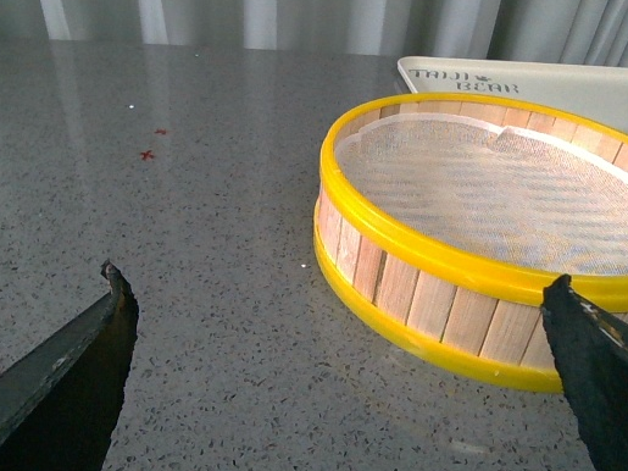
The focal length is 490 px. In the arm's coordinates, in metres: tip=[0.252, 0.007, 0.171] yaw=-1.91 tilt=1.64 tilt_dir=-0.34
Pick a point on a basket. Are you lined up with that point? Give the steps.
Basket: at (487, 228)
Where the gripper would land if lowered straight down: below the picture
Gap right in the picture ≈ 0.111 m
Gap up in the picture ≈ 0.171 m
Picture right, in the arm's axes = (cos(yaw), sin(yaw)) = (cos(-1.91), sin(-1.91)) = (-0.333, -0.943)
Picture up, in the arm's axes = (-sin(yaw), cos(yaw)) = (0.943, -0.333)
Move = gap right × picture right + gap up × picture up = 0.111 × (-0.333, -0.943) + 0.171 × (0.943, -0.333) = (0.124, -0.162) m
New position = tip + move = (0.252, 0.007) + (0.124, -0.162) = (0.376, -0.155) m
Length of the move = √(0.124² + (-0.162)²) = 0.204 m
Lined up (within 0.02 m)? 0.204 ≥ 0.02, so no
